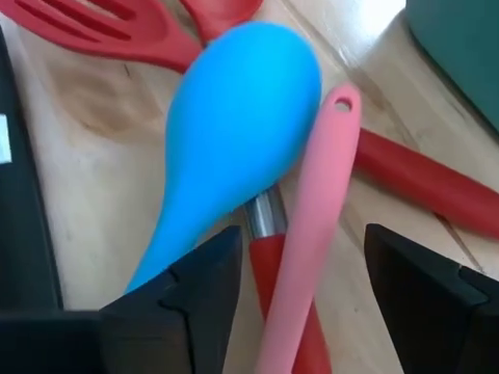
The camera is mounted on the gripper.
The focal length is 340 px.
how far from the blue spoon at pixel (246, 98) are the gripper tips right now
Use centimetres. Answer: That's about 5.4 centimetres.
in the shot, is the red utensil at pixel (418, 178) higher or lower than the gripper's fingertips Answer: In the shot, the red utensil at pixel (418, 178) appears higher than the gripper's fingertips.
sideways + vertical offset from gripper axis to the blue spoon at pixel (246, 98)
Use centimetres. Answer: To line the gripper up with the blue spoon at pixel (246, 98) in its own frame, it should move 2.2 centimetres left and 4.3 centimetres up.
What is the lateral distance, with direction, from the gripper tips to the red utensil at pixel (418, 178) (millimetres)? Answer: 51 millimetres right to line up with the red utensil at pixel (418, 178).
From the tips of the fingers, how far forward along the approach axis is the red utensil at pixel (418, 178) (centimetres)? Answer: About 4.5 centimetres.
